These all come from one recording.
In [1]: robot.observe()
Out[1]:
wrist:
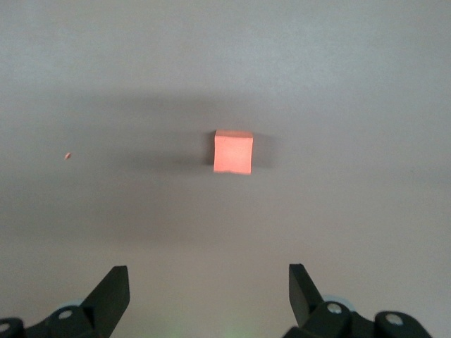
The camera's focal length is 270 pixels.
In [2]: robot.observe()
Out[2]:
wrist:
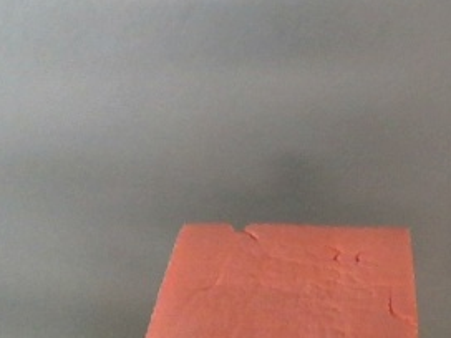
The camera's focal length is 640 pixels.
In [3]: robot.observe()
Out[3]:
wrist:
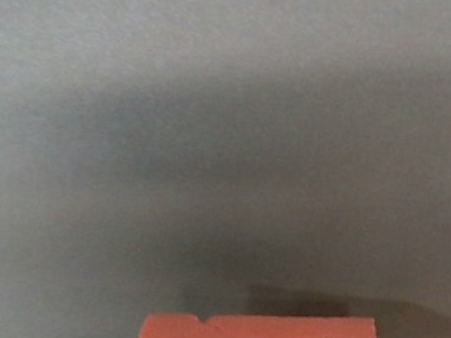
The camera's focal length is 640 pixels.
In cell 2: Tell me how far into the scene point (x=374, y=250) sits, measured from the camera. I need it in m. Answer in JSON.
{"value_m": 0.157}
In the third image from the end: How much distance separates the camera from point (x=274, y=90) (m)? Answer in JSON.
{"value_m": 0.469}
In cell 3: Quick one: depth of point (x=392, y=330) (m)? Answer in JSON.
{"value_m": 0.184}
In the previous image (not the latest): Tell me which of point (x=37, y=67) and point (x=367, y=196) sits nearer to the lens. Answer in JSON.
{"value": "point (x=367, y=196)"}
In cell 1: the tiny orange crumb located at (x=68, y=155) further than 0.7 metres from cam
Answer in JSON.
{"value": false}
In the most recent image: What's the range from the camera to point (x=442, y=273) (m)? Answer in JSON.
{"value_m": 0.175}
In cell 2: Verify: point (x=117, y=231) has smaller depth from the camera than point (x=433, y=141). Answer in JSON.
{"value": false}
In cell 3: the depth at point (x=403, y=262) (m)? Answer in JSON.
{"value_m": 0.179}
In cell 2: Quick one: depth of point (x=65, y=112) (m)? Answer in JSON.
{"value_m": 0.368}
